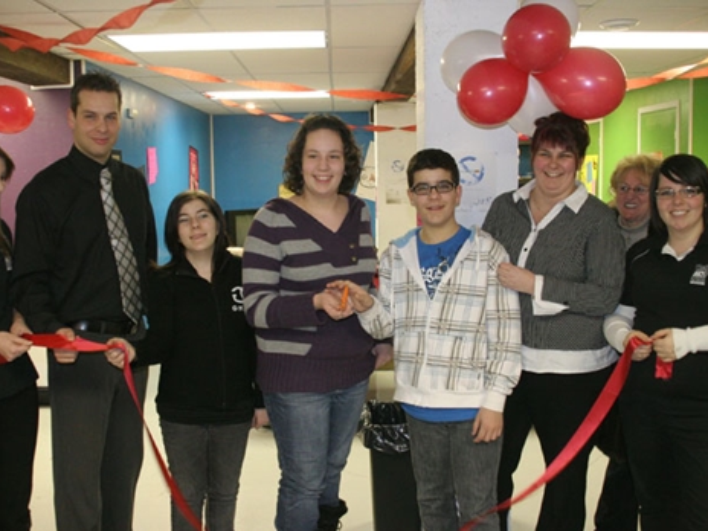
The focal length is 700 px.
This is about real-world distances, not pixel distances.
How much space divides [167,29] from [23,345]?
3.51 m

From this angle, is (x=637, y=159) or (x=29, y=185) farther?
(x=637, y=159)

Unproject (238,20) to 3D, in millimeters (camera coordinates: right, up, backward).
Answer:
(-793, 1684, -4765)

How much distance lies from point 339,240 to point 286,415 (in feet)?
1.88

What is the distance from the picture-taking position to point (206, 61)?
632 centimetres

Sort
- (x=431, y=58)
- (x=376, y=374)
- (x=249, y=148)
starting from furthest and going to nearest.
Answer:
(x=249, y=148), (x=376, y=374), (x=431, y=58)

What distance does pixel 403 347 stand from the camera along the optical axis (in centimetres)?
217

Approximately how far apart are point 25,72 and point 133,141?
6.64 ft

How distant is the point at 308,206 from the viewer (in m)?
2.22

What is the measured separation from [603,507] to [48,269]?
234 centimetres

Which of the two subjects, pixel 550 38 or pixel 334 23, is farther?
pixel 334 23

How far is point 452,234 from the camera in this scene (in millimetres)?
2199

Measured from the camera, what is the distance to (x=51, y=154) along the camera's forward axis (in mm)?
6067

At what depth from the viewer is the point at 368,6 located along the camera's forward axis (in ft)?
14.6

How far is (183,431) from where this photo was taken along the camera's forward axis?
7.36 feet

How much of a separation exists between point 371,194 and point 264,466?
5643mm

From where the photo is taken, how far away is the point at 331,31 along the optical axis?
521 cm

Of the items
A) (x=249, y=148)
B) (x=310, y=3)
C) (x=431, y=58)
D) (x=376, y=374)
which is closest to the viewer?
(x=431, y=58)

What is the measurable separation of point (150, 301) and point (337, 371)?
0.64 m

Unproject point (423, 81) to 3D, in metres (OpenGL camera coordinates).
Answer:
(0.31, 0.83, -3.16)

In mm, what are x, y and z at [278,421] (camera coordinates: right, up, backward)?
(-241, -498, -2212)

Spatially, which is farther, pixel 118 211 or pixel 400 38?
pixel 400 38

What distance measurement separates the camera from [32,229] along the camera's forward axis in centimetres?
214
